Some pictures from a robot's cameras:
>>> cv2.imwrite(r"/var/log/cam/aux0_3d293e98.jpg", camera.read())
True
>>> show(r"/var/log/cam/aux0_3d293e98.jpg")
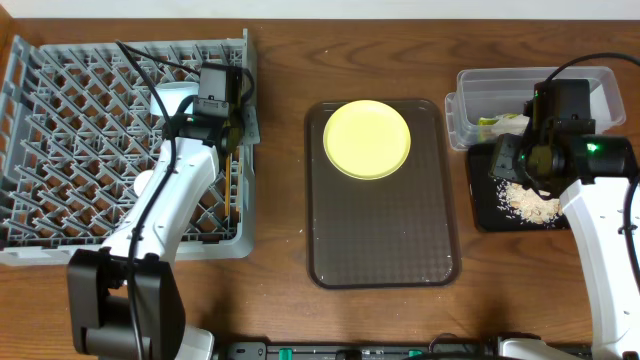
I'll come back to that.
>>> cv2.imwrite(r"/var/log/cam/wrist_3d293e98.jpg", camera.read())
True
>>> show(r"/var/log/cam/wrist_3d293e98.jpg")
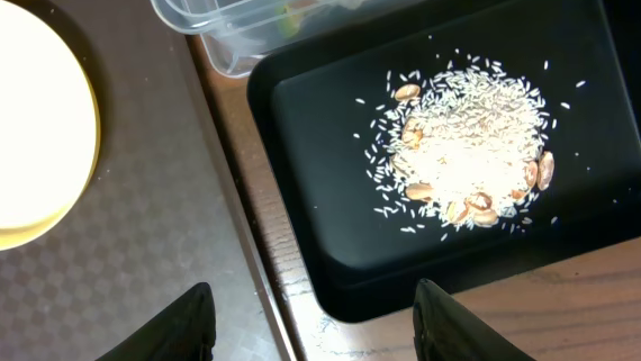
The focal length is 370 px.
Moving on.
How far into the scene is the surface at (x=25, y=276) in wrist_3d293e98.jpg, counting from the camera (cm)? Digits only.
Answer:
28.4
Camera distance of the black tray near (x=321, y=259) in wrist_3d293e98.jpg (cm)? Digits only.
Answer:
28.2
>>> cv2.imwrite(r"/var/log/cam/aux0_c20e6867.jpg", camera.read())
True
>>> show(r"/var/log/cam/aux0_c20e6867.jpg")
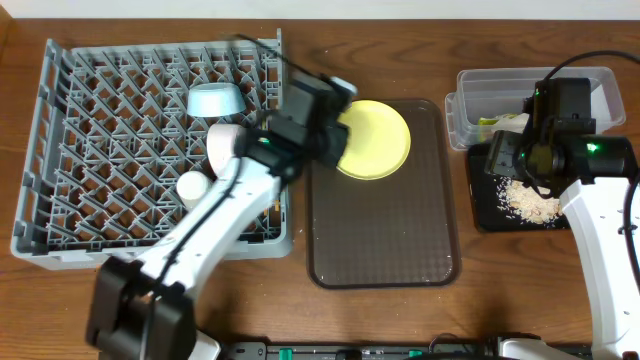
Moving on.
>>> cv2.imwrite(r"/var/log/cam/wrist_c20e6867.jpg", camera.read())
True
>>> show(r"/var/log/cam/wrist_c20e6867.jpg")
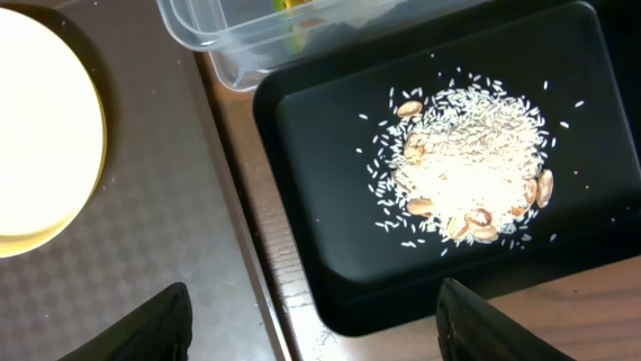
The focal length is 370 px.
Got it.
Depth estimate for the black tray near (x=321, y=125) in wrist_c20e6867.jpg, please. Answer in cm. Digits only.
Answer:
27.8
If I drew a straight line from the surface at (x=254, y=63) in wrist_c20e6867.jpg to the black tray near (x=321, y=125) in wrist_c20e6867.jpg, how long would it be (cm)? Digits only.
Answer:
6.8
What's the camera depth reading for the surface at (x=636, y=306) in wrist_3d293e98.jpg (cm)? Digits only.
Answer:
28.8
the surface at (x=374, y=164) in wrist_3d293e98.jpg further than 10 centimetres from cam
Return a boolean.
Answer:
true
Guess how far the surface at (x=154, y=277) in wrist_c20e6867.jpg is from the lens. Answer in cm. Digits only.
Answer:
28.5
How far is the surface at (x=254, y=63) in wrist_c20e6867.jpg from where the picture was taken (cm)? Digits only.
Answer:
26.9
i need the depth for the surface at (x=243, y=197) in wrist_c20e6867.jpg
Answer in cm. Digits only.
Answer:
28.3
